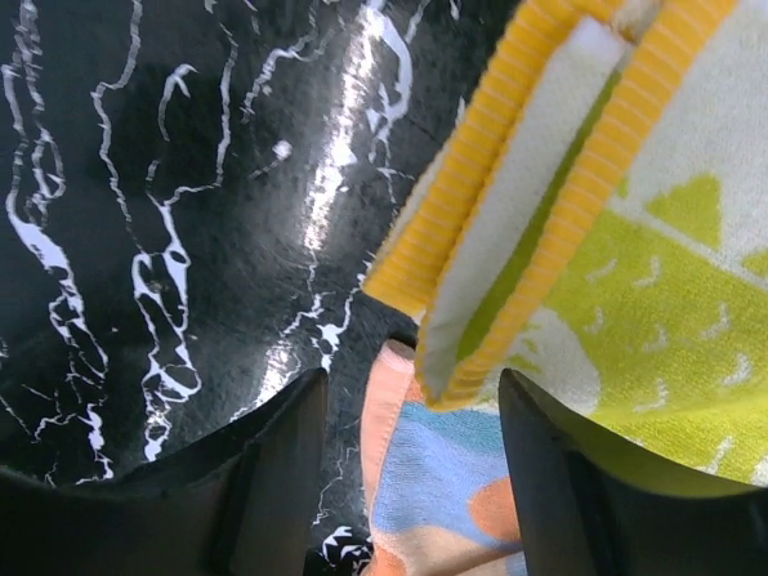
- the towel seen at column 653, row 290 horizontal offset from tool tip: Right 6.8 cm.
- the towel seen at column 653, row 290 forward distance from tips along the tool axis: 1.5 cm.
